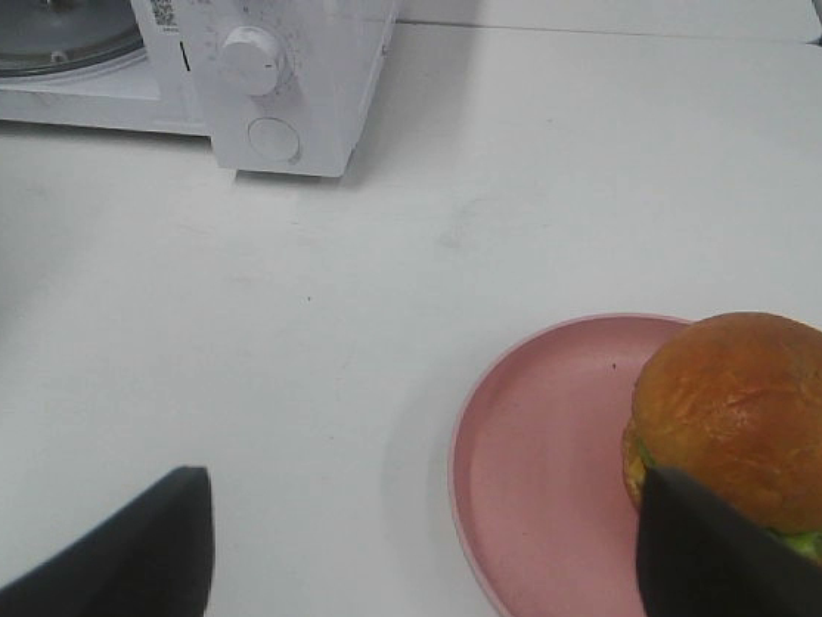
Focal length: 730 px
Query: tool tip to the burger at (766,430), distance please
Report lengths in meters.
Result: Approx. 0.221 metres.
